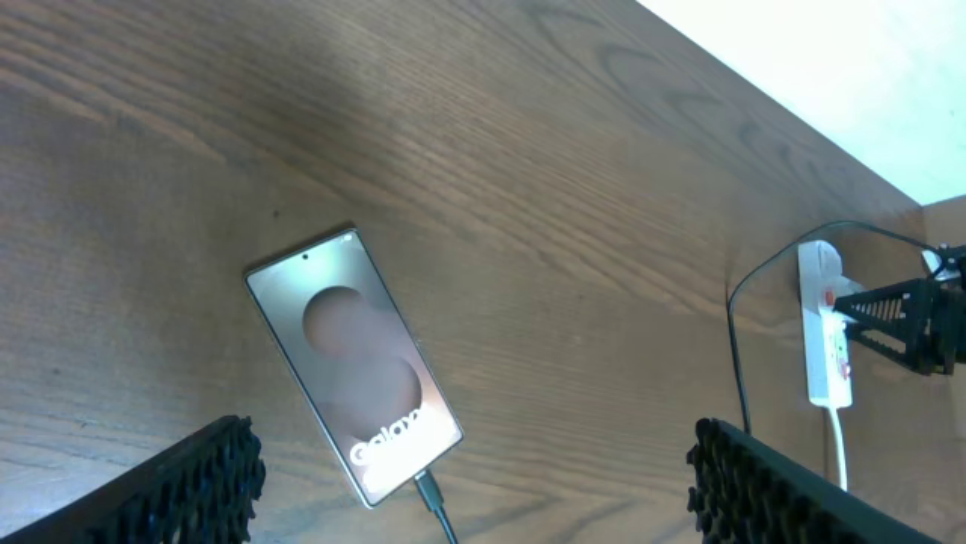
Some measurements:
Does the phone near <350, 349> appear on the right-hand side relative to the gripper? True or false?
false
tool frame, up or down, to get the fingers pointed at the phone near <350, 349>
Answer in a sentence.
It's down in the gripper's frame.
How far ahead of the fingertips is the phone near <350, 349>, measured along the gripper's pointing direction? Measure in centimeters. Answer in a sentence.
I'd say 18.6 cm.
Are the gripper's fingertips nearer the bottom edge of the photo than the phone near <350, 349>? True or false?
True.
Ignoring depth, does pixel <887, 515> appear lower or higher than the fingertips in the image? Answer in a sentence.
In the image, pixel <887, 515> appears lower than the fingertips.
